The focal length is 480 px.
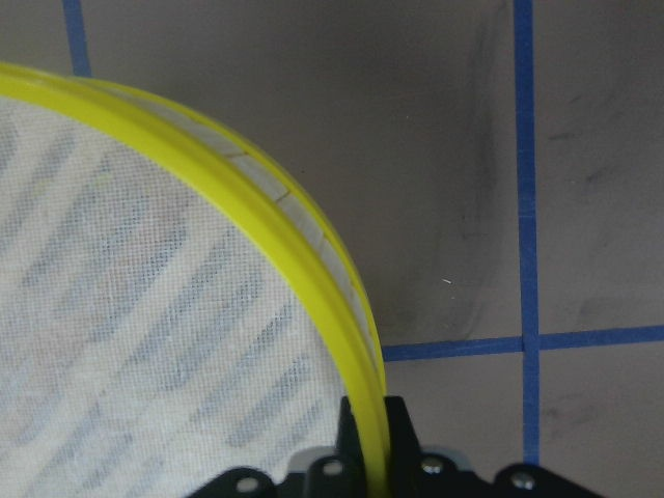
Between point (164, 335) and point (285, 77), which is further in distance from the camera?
point (285, 77)

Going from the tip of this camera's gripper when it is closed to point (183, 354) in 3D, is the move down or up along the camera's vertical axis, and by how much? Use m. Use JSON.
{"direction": "up", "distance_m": 0.026}

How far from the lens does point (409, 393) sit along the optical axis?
293mm

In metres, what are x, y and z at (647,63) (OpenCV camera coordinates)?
(0.166, -0.098, 0.256)

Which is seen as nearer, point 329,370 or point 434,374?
point 329,370

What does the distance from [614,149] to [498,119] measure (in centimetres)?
6.7

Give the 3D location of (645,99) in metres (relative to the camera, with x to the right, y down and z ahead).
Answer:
(0.167, -0.080, 0.259)

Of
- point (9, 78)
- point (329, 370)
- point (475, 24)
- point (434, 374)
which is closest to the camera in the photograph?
point (9, 78)

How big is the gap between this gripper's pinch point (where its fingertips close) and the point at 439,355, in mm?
138

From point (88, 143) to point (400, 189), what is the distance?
17.3 centimetres

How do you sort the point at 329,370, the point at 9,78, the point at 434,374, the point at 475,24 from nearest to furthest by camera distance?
the point at 9,78 < the point at 329,370 < the point at 475,24 < the point at 434,374

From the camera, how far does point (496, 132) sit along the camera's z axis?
26.4 cm

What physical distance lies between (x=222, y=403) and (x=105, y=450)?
45mm

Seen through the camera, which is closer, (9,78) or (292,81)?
(9,78)

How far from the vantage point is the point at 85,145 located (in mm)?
134

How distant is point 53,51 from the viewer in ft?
0.865

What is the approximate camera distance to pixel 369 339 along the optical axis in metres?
0.132

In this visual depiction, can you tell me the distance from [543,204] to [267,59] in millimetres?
173

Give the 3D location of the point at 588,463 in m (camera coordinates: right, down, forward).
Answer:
(0.156, 0.136, 0.298)

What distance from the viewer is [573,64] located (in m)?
0.257

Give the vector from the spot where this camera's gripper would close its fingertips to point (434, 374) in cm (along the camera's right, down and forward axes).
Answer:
(4.7, 1.8, 13.1)

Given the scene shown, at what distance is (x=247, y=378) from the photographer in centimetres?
15.0

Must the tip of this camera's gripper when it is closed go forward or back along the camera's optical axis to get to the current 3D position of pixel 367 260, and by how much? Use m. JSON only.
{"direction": "forward", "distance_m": 0.119}

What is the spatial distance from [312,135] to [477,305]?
0.137m

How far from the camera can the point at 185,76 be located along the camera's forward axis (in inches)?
10.39

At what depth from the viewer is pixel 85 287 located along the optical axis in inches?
5.73

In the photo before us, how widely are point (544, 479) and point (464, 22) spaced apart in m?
0.228
